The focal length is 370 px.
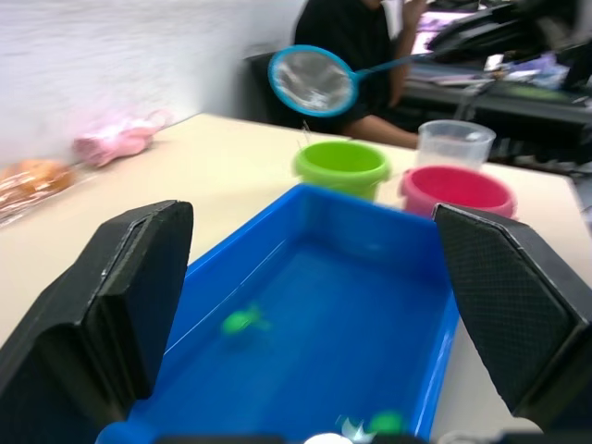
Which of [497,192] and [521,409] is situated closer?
[521,409]

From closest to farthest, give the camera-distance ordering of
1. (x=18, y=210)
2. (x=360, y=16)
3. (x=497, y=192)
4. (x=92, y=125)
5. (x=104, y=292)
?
(x=104, y=292) < (x=497, y=192) < (x=18, y=210) < (x=92, y=125) < (x=360, y=16)

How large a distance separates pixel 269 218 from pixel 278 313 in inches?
3.31

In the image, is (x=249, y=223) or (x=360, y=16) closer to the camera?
(x=249, y=223)

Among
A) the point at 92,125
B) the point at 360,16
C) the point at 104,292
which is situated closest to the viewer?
the point at 104,292

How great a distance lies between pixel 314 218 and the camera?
15.46 inches

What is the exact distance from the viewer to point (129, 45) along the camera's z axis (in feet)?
2.258

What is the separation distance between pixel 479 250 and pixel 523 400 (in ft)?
0.097

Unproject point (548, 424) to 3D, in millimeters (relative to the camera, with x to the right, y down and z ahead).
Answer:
(45, 36, 62)

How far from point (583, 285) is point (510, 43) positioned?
0.313 m

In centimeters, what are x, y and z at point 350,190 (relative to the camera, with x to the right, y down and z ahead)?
(6.0, -3.3, 39.1)

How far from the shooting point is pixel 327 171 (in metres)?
0.391

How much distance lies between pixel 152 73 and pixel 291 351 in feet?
2.233

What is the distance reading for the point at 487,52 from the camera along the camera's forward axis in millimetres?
300

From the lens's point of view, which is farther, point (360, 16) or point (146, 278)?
point (360, 16)

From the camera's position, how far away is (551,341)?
0.059 m

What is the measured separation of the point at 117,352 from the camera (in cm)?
6.2

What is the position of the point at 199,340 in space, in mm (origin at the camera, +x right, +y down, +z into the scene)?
(-73, 92, 274)

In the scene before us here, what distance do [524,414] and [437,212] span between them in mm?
50

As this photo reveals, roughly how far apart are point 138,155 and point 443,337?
61.1 centimetres

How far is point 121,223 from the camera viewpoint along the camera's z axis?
72mm

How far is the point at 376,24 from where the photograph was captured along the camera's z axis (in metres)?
0.967

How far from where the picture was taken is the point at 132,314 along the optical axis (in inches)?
2.40
